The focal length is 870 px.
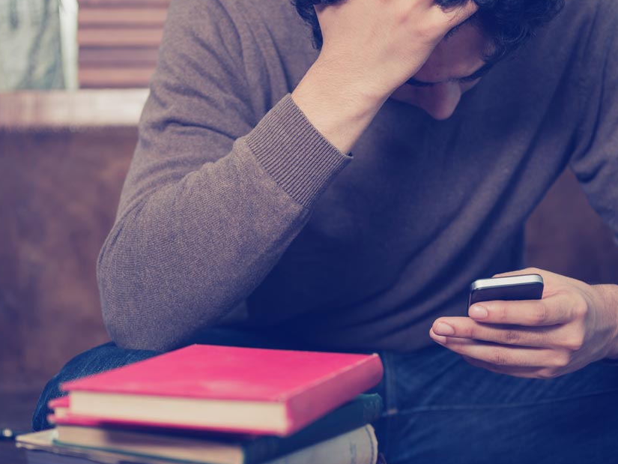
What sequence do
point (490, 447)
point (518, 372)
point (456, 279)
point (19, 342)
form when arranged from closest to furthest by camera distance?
1. point (518, 372)
2. point (490, 447)
3. point (456, 279)
4. point (19, 342)

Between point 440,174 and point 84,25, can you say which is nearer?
point 440,174

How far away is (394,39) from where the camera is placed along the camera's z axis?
83 cm

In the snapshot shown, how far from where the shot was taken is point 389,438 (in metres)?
1.02

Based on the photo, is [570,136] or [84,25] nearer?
[570,136]

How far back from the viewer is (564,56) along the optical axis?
3.75ft

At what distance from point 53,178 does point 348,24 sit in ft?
3.19

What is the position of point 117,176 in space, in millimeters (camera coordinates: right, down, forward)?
(-364, -105, 1663)

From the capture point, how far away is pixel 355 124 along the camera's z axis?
2.72 ft

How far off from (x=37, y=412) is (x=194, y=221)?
0.25 metres

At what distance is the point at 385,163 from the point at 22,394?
764 millimetres

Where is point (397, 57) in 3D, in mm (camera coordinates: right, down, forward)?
(85, -168, 836)

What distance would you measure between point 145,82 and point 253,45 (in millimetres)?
848

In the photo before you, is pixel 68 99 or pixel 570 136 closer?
pixel 570 136

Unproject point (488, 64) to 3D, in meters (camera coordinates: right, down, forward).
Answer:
(0.19, -0.18, 0.93)

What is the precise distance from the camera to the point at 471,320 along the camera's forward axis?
0.76 metres

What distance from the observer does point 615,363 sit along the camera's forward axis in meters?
0.90

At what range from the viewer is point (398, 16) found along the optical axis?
0.83 metres

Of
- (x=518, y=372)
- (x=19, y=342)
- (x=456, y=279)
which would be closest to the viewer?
(x=518, y=372)

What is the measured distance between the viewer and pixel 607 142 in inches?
44.4

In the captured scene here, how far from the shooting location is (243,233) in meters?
0.81

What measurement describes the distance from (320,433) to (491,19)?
1.59 feet

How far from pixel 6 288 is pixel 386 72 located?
1042mm
